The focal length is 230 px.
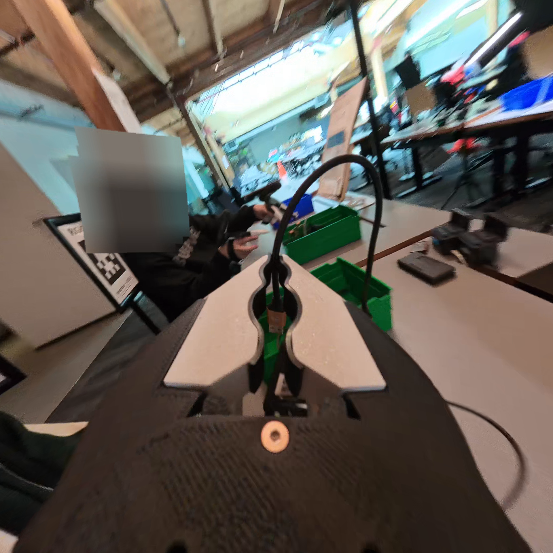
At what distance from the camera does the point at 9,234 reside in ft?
10.356

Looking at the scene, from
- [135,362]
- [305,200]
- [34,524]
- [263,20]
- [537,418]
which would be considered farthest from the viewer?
[263,20]

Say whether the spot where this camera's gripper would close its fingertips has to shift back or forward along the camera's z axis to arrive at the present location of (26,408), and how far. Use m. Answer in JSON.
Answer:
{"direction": "forward", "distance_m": 2.224}

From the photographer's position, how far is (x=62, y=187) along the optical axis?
135.30 inches

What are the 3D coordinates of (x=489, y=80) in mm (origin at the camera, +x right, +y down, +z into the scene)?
(3220, -2972, 3513)

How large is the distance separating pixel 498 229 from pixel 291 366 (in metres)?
0.654

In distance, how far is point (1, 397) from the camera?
2.816 metres

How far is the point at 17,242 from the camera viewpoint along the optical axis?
125.78 inches

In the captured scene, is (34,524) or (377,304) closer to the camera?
(34,524)

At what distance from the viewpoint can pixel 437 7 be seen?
14.978 ft

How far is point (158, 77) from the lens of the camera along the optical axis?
4368 mm

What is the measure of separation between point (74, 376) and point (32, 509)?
3.105m

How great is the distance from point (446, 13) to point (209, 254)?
712.7cm

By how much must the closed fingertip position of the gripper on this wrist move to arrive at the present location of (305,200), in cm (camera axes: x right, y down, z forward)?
(17.2, -43.7, 122.6)

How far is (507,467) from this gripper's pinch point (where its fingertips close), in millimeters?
362

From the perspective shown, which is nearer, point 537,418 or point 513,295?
point 537,418

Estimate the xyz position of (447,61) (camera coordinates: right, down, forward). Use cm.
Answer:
(346.6, -434.6, 469.6)

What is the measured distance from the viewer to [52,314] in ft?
11.729

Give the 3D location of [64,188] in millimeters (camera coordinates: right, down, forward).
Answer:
(-3148, -1300, 3438)

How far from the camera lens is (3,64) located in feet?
9.571

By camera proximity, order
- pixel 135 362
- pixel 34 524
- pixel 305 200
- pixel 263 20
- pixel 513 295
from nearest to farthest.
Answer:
1. pixel 34 524
2. pixel 135 362
3. pixel 513 295
4. pixel 305 200
5. pixel 263 20

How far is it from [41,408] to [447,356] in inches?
133.05

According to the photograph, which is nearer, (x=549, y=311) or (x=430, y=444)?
(x=430, y=444)

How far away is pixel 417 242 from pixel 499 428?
0.511 metres

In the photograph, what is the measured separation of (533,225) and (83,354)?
466.6cm

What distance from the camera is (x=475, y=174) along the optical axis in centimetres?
258.7

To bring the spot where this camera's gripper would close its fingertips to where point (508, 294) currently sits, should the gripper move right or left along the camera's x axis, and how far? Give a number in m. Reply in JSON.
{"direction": "right", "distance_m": 0.438}
